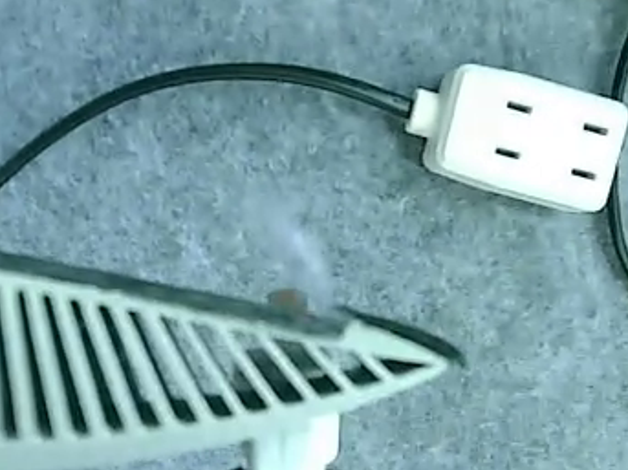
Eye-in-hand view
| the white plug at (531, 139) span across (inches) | 1.2 |
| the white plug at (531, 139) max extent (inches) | 2.2 |
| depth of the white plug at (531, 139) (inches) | 8.6 |
